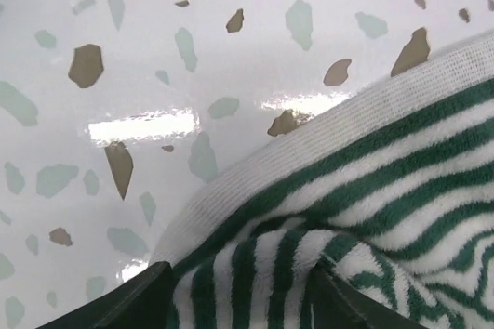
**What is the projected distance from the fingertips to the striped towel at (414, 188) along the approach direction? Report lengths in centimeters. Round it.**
3 cm.

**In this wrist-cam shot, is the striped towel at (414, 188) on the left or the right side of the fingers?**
Right.

